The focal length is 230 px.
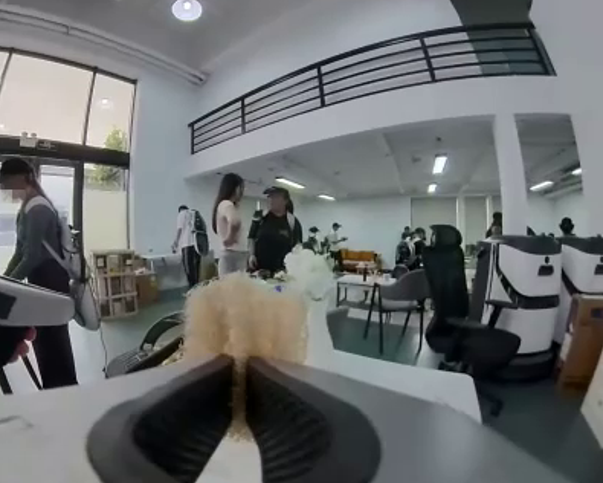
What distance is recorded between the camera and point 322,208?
20.567 feet

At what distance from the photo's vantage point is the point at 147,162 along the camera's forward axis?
140.37 inches

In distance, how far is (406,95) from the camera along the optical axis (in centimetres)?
263.7

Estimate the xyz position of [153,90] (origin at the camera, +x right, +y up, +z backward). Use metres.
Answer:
(-2.865, 3.179, -3.553)

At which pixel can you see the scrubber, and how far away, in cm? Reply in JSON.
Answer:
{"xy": [243, 315], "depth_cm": 11.6}

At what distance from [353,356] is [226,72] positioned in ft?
17.442

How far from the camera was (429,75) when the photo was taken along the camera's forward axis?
2.593 m

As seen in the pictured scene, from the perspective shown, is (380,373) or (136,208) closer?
(380,373)

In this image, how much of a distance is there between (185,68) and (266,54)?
6.176ft

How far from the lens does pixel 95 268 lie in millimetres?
2096

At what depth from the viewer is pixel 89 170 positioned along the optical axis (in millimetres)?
2800

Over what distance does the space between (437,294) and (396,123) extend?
2223mm

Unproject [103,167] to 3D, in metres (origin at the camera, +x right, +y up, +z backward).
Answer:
(-3.484, 1.387, -3.022)

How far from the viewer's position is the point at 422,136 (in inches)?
123.72

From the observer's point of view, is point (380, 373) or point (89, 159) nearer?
point (380, 373)

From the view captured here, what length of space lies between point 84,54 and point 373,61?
4951 millimetres

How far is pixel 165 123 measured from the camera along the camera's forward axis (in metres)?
3.870
